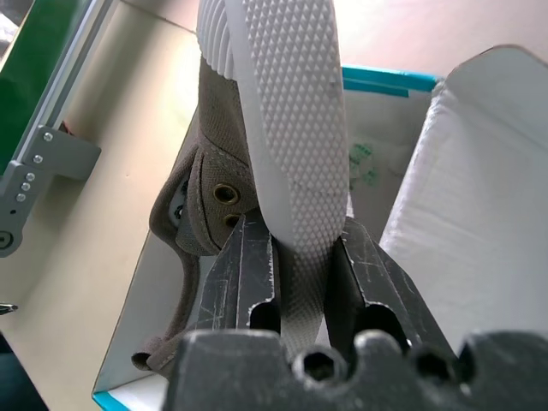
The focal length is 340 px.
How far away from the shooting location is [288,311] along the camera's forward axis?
3.05 inches

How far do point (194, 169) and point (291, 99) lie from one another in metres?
0.058

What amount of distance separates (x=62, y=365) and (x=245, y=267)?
0.350 m

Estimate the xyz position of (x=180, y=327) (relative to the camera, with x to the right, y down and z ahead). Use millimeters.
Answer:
(-46, 60, 165)

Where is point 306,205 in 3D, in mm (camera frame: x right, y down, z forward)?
(6, 0, 66)

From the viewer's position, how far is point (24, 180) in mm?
307

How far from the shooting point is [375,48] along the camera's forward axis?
9.91 inches

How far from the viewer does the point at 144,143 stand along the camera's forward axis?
0.339 meters

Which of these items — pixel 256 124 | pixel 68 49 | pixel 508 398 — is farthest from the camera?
pixel 68 49

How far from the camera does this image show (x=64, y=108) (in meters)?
0.306

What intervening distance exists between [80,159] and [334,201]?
35.3 centimetres

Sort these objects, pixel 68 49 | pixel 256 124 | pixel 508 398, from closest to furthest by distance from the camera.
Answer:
pixel 508 398 → pixel 256 124 → pixel 68 49

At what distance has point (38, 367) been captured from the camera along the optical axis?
0.329 meters

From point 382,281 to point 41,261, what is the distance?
409 millimetres

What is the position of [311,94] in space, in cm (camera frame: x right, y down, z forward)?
(0.7, -2.0, 6.1)

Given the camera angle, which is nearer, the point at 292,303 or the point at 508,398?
the point at 508,398

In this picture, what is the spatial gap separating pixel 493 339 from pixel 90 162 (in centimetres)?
38.6

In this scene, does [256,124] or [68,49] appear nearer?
[256,124]

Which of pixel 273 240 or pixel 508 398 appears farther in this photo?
pixel 273 240

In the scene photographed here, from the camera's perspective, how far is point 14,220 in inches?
12.13

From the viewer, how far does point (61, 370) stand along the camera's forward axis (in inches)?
12.39

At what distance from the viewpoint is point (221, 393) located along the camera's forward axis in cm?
4.2

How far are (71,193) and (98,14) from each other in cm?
18.5
